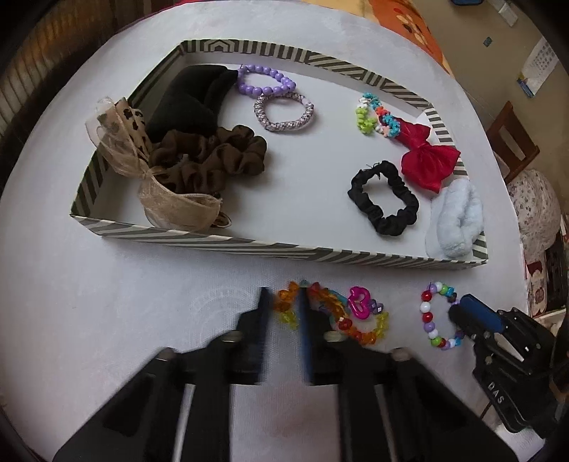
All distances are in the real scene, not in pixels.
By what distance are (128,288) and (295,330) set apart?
0.109 m

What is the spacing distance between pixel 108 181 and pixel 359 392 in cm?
17.8

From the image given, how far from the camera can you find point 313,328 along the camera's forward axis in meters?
0.091

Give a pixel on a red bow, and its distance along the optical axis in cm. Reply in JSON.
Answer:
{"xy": [430, 164], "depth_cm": 17.6}

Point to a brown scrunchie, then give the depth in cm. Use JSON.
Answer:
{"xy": [213, 156], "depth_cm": 12.4}

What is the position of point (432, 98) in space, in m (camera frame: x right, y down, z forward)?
(0.266, -0.250, 0.264)

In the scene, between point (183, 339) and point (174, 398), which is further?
point (183, 339)

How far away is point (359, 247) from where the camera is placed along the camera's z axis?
0.152m

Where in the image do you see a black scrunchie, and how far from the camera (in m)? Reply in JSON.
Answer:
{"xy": [384, 199], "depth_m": 0.171}

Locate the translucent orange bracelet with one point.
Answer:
(357, 334)

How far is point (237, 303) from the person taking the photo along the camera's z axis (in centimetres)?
12.3

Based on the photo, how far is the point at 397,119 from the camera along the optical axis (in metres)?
0.186

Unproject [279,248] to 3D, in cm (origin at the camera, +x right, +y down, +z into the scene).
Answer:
(-0.2, 0.5, 10.4)

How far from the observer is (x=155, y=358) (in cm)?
6.4

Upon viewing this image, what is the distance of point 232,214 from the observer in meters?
0.138

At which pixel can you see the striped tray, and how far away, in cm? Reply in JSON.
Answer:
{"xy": [220, 240], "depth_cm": 9.8}

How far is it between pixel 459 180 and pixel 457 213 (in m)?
0.043

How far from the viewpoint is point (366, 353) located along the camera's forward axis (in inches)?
2.80

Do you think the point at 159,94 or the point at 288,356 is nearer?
the point at 288,356

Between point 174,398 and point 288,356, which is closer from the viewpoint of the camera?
point 174,398

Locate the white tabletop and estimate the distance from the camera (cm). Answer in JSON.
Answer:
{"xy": [107, 302], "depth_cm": 10.2}

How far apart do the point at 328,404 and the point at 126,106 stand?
0.231m

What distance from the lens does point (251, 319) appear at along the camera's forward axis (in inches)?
3.80
